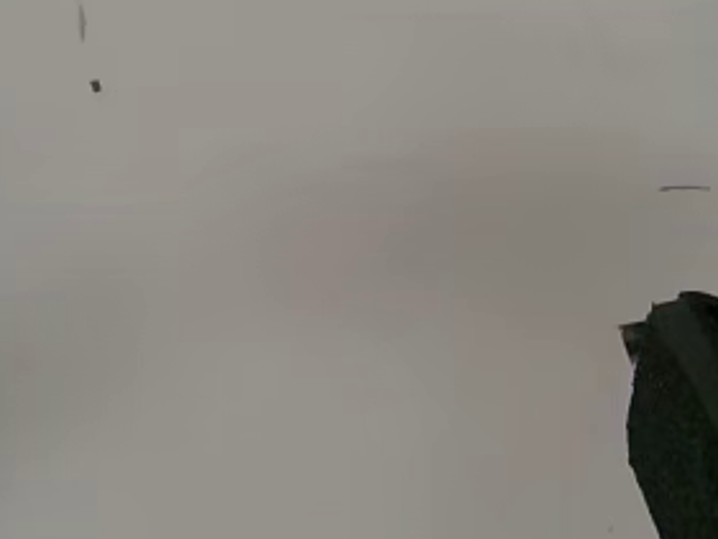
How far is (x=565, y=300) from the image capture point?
15.75 inches

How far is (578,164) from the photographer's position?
42.8 cm

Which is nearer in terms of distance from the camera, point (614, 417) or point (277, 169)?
point (614, 417)

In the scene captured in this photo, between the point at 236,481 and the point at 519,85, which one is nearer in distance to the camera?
the point at 236,481

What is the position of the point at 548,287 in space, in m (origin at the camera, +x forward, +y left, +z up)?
(0.402, -0.076, -0.007)

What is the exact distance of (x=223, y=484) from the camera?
0.36 meters

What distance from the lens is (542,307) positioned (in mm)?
398

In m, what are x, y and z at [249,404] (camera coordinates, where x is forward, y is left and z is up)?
(0.369, 0.041, -0.050)

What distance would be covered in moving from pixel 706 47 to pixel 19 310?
326 millimetres

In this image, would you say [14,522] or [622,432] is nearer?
[14,522]

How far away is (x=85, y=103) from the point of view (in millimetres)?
418

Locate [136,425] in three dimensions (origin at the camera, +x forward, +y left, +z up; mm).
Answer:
(362, 81, -56)

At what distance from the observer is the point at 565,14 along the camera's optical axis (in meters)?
0.46

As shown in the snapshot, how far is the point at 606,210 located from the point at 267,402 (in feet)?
0.54

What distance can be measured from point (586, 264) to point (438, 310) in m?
0.07

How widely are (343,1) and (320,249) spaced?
127 mm

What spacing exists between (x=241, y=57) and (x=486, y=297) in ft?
0.49

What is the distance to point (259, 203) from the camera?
405 millimetres

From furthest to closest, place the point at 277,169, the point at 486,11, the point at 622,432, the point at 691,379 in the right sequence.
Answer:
the point at 486,11 → the point at 277,169 → the point at 622,432 → the point at 691,379

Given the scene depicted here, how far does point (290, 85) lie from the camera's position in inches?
16.99

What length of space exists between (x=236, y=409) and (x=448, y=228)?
0.373ft

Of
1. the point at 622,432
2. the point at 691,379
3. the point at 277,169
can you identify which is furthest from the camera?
the point at 277,169

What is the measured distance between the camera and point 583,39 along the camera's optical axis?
45.9cm
